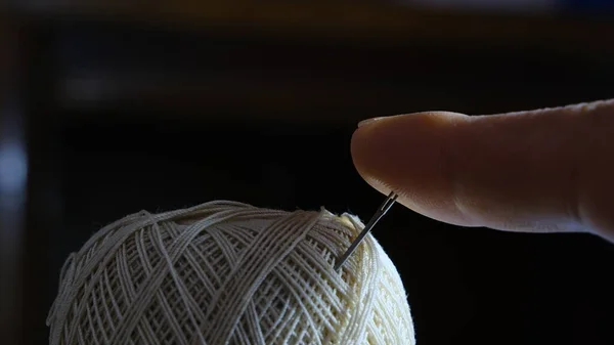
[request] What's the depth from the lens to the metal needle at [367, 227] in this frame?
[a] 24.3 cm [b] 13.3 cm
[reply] b
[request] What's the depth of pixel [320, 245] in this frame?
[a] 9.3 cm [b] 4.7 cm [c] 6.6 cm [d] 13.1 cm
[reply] d
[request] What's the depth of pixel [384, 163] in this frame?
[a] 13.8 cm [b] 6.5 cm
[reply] a
